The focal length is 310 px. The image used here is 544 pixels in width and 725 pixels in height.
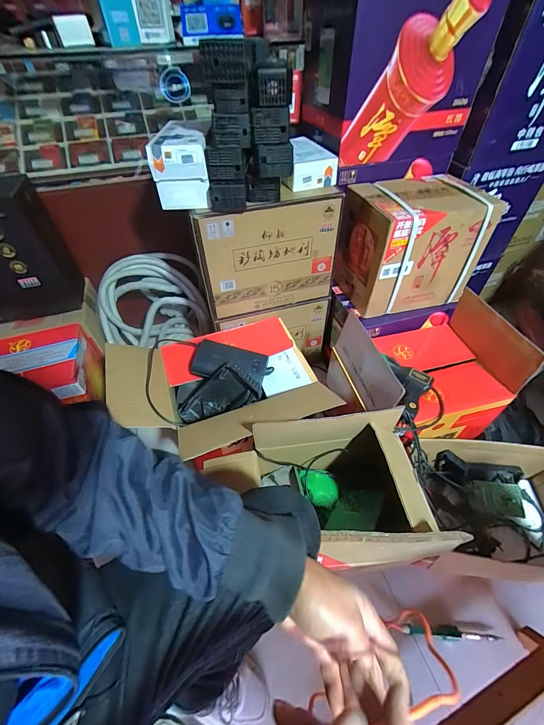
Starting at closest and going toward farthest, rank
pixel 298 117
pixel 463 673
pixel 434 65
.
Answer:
1. pixel 463 673
2. pixel 434 65
3. pixel 298 117

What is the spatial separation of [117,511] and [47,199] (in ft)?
3.546

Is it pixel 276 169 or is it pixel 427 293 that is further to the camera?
pixel 427 293

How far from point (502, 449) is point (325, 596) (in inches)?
29.23

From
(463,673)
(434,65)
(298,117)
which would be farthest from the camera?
(298,117)

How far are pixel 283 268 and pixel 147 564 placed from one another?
2.485 feet

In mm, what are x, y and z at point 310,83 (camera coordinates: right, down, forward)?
(99, -726, 801)

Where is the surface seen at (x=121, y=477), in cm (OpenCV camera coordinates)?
(-14.0, 10.7, 28.5)

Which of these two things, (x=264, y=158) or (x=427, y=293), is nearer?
(x=264, y=158)

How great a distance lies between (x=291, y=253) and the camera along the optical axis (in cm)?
84.8

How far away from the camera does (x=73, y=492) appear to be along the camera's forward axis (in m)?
0.267

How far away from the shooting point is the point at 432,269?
32.46 inches

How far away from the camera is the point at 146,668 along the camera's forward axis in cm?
32.3

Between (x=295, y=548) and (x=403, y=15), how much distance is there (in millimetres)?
959

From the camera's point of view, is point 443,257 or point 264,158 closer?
point 264,158

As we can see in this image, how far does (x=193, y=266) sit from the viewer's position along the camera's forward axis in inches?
46.45

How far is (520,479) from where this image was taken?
2.735 ft

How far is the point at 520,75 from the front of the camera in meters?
0.711

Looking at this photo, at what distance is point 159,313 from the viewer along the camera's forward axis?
1330mm

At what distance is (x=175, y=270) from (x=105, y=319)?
1.013 ft

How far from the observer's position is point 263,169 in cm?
67.5

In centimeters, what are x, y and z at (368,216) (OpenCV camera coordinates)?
(24.2, -36.6, 77.1)

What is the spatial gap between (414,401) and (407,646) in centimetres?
54.7
